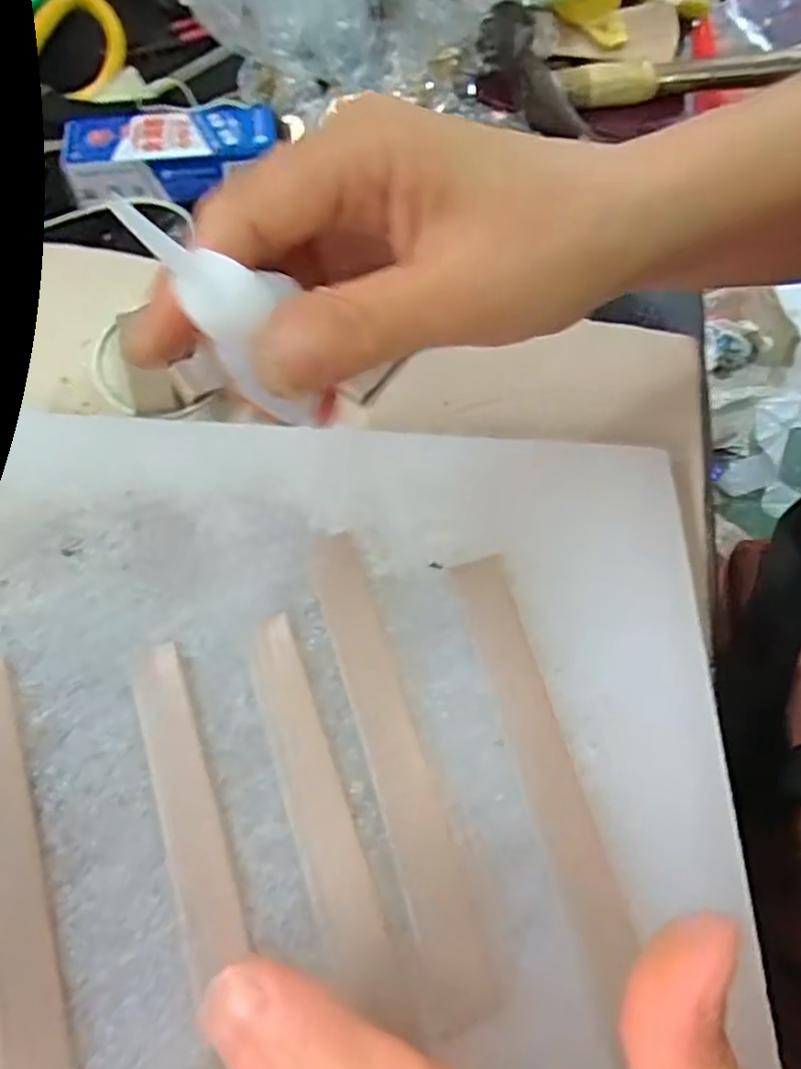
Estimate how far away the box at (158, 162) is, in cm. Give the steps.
Edge pixels: (60, 154), (282, 137)
Real span ≈ 11.0 cm
Span in the image = √((282 - 60)² + (154 - 137)²) = 223 px
Focal length ≈ 730 px
Distance from the camera = focal length × real span / span in the image = 730 × 11.0 / 223 = 36.0 cm
